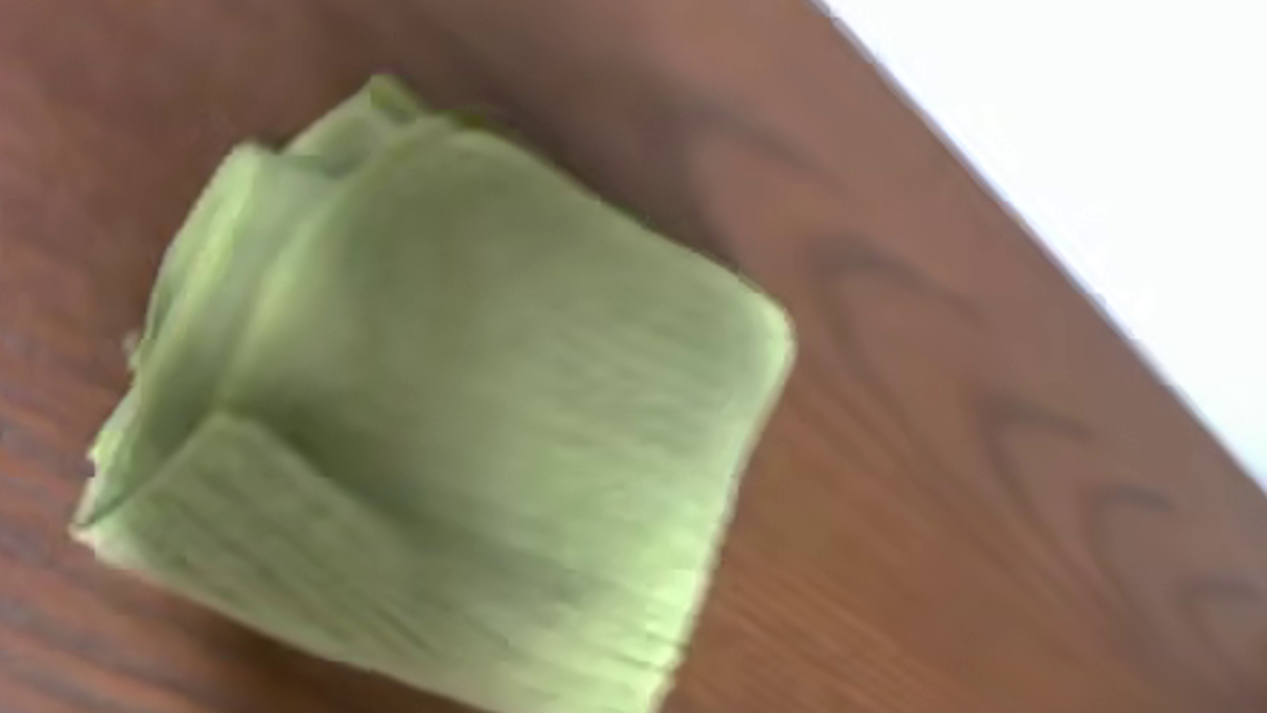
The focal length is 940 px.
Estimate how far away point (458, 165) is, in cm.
20.8
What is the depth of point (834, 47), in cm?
37.3
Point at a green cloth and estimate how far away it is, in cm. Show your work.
Position in the image: (423, 447)
Edge pixels: (152, 291), (727, 510)
Apparent span = √((727 - 152)² + (510 - 291)²) = 615 px
True span ≈ 14.7 cm
Distance from the camera = focal length · true span / apparent span = 940 · 14.7 / 615 = 22.5 cm
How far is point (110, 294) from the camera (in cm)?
20.9
